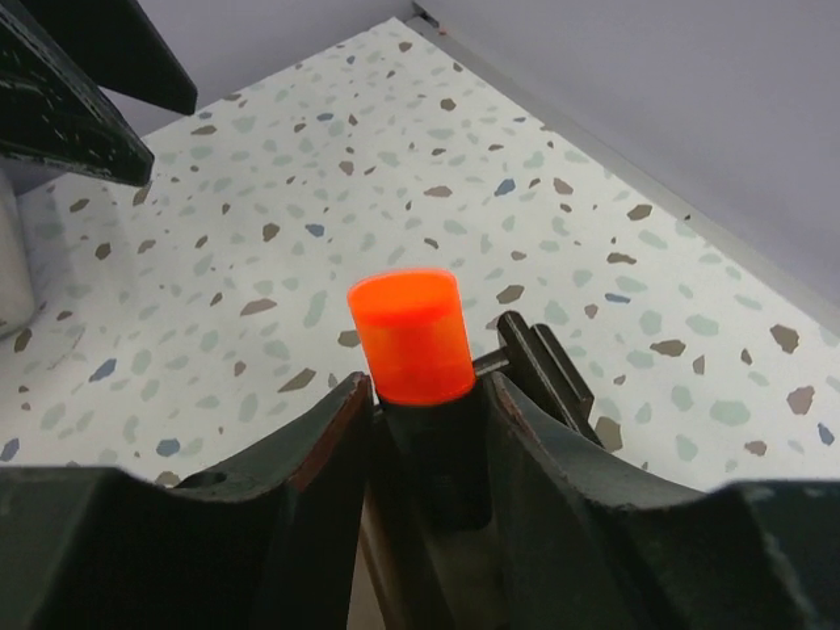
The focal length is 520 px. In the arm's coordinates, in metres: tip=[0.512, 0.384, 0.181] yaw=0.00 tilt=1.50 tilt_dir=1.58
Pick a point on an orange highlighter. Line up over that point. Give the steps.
Orange highlighter: at (411, 335)
Going straight down, the gripper lands at: (425, 384)
Error right in the picture: about 0.000 m
Error up in the picture: about -0.001 m
Picture right, in the arm's axes = (cos(yaw), sin(yaw)) = (cos(0.00), sin(0.00)) = (1.000, 0.000)
Picture up, in the arm's axes = (-sin(yaw), cos(yaw)) = (0.000, 1.000)
Move = error right * picture right + error up * picture up = 0.000 * (1.000, 0.000) + (-0.001) * (0.000, 1.000) = (0.000, -0.001) m
Target = tip + move = (0.512, 0.384) + (0.000, -0.001) = (0.512, 0.383) m
Distance to move = sqrt(0.000^2 + (-0.001)^2) = 0.001 m
Already lined up (within 0.02 m)? 0.001 < 0.02, so yes
